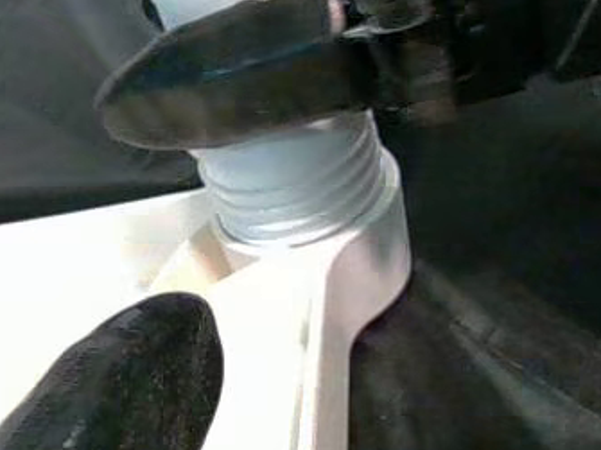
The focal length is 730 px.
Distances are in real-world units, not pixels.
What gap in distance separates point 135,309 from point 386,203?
107 millimetres

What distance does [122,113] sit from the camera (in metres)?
0.154

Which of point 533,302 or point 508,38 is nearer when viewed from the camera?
point 508,38

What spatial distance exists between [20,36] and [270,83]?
305 mm

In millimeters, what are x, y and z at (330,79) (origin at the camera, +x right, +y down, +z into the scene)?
(6, -27, 133)

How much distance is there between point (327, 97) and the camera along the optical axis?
0.137 m

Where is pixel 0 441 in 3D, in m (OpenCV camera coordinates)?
(-0.027, 0.019, 0.067)

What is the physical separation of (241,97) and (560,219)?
0.126 meters

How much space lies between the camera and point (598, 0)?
0.419ft

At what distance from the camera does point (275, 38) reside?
13.4 cm

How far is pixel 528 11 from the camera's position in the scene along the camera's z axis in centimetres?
13.4

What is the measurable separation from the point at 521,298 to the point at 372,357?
0.152 feet

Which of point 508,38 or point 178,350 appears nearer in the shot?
point 178,350

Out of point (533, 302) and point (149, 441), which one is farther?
point (533, 302)

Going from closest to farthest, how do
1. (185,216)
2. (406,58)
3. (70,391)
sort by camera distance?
(70,391) → (406,58) → (185,216)

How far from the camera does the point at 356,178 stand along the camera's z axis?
178mm

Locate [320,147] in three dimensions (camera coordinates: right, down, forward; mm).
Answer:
(5, -18, 166)

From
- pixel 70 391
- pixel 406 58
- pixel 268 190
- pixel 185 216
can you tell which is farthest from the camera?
pixel 185 216

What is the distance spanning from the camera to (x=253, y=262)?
189mm

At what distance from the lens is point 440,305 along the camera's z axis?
21.1 cm

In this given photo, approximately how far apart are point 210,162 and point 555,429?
0.104 m

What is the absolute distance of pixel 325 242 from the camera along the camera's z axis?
7.15 inches

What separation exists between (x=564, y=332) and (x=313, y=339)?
74mm
